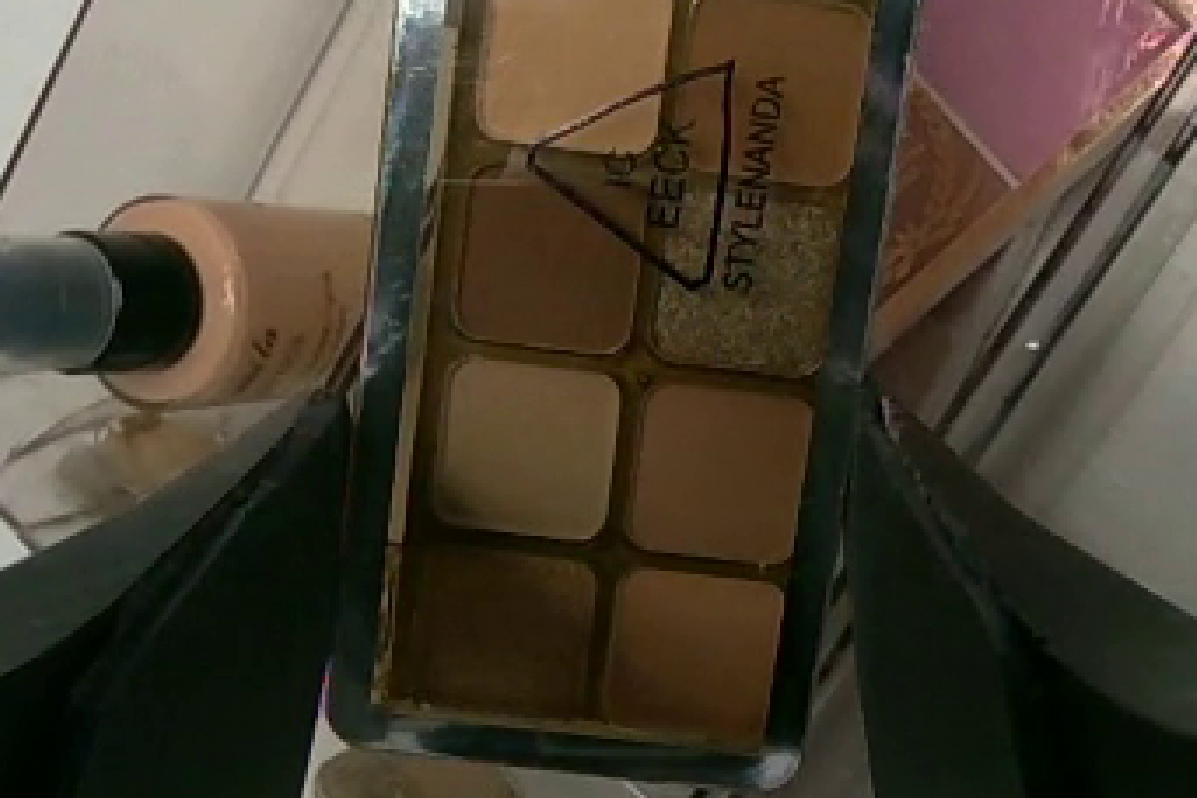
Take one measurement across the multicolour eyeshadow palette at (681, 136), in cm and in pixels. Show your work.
Actual span ≈ 5.0 cm
Opposite edges: (389, 97), (889, 165)
Span in the image = √((889 - 389)² + (165 - 97)²) = 505 px
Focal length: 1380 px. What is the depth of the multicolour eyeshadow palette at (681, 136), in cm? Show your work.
Distance = focal length × actual span / span in the image = 1380 × 5.0 / 505 = 13.7 cm
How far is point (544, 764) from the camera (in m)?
0.14
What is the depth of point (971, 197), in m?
0.20
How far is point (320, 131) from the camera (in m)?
0.28
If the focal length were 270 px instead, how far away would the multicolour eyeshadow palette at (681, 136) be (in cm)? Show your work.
Distance = focal length × actual span / span in the image = 270 × 5.0 / 505 = 2.7 cm
